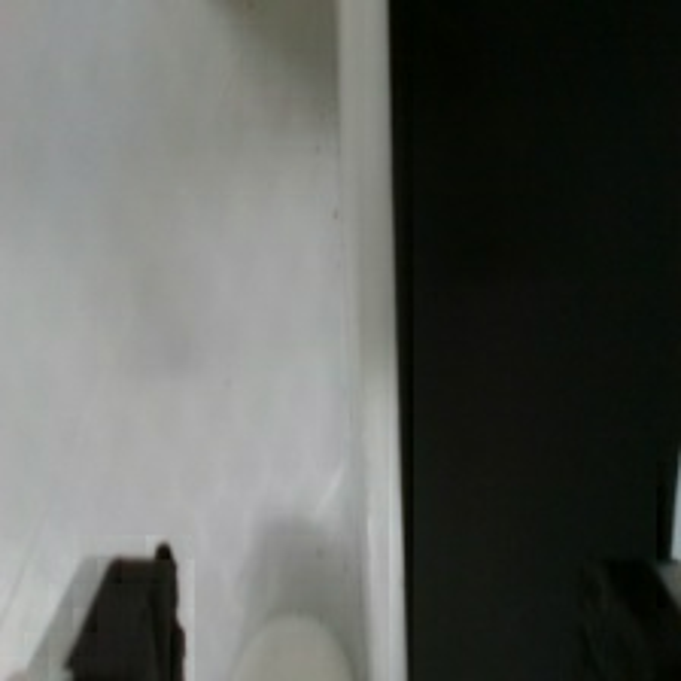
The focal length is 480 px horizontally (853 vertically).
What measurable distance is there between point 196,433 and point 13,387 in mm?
39

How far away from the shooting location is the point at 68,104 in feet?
0.314

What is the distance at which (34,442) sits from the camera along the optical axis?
0.107m

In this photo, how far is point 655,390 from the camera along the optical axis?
4.89 inches

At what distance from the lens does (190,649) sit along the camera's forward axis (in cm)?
12.0

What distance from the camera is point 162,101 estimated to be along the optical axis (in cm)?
9.7

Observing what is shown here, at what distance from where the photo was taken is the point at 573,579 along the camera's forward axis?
118 mm

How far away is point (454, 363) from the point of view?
4.01 inches

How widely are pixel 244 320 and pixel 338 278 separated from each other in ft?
0.071

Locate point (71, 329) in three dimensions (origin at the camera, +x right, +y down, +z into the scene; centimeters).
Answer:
(-5.9, -0.1, 10.4)

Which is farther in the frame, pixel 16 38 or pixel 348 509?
pixel 348 509

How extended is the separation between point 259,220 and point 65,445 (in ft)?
0.172

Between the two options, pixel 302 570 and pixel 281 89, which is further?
pixel 302 570

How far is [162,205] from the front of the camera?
10.1cm

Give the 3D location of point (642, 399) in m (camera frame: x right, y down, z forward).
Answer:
(0.077, 0.009, 0.124)

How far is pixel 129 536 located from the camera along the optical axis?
0.113 m

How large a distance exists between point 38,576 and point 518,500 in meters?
0.113

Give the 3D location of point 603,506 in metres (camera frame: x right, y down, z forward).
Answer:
(0.064, 0.024, 0.120)

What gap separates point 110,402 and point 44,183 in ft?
0.095

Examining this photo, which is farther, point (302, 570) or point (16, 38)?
point (302, 570)

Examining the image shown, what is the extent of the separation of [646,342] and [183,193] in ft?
0.371
